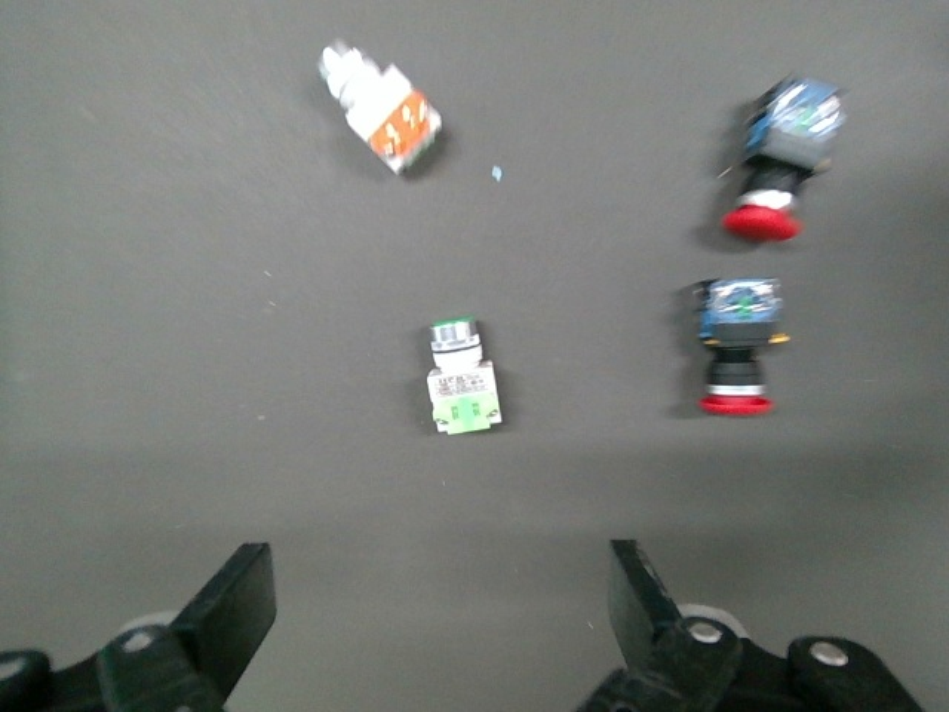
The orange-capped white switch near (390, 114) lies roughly 23 centimetres from the fingertips.
